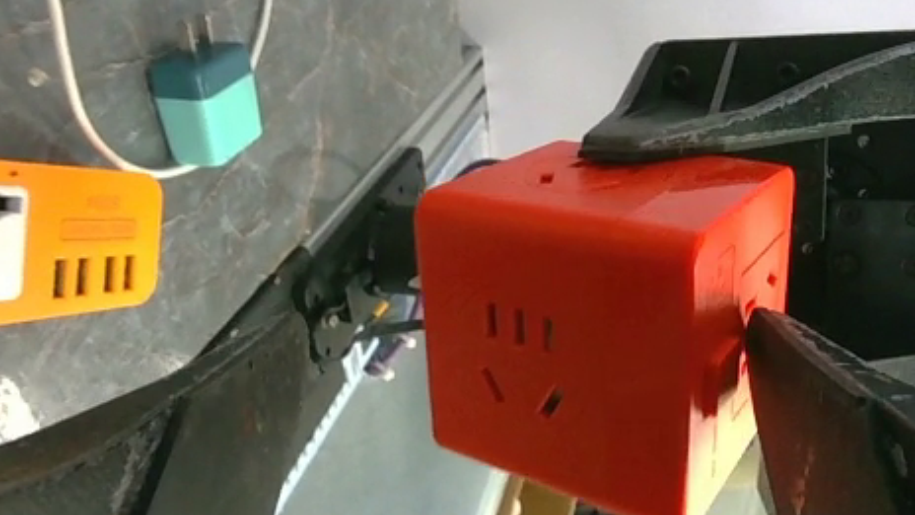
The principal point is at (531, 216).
Relative to the camera, what is the 3D location of the teal plug? Give three values in millimetres along the axes x right, y down, z forward.
(-137, -55, 319)

Could you estimate the x, y, z coordinates of the red cube socket relative to the camera? I'd like them in millimetres, and the axes are x right, y down, z forward.
(10, 13, 134)

